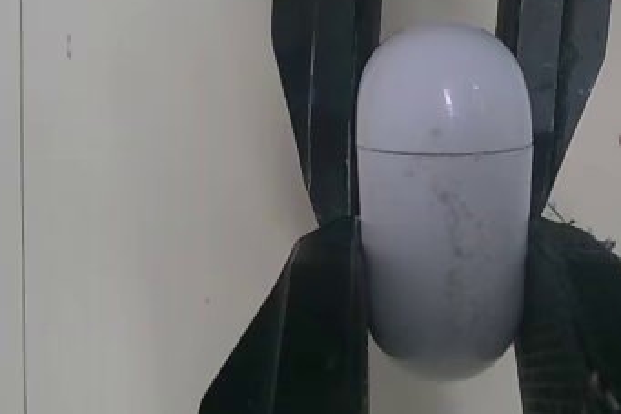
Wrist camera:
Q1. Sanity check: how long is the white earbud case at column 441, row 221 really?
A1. approx. 4.3 centimetres

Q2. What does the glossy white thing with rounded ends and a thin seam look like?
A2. A wireless earbud case

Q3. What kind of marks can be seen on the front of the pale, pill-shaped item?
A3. It has dark grey smudges running down its lower part.

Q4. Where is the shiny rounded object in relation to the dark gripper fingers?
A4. It is held between the dark gripper fingers.

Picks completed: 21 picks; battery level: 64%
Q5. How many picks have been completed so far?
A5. So far, 21 picks have been completed.

